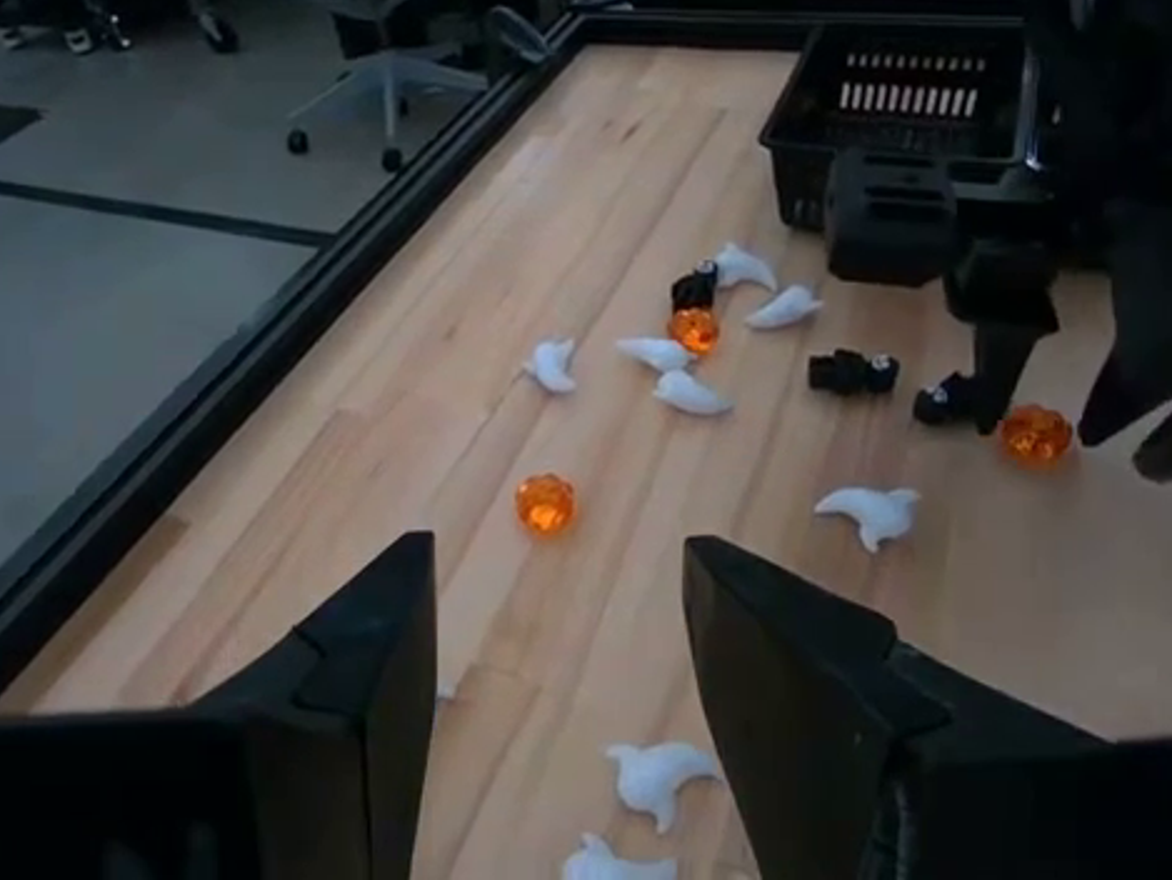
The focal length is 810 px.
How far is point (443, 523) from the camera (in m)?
0.317
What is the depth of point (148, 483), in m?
0.335
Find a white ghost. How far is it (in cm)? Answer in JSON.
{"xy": [663, 766], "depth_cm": 23.7}
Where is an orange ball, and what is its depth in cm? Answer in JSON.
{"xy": [548, 506], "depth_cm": 30.5}
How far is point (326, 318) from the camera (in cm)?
41.4
